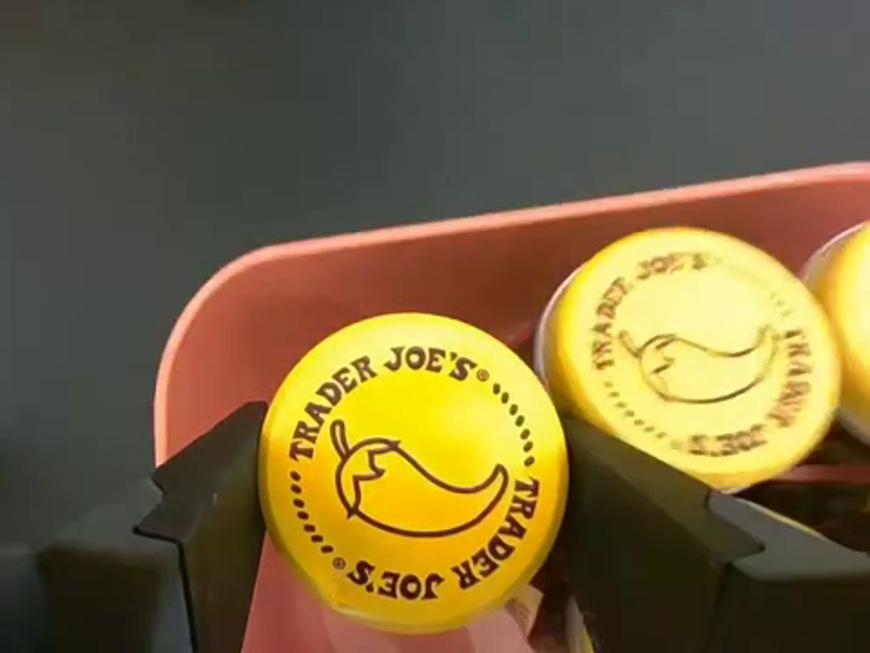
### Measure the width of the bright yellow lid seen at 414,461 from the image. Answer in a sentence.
It measures about 4.6 cm.

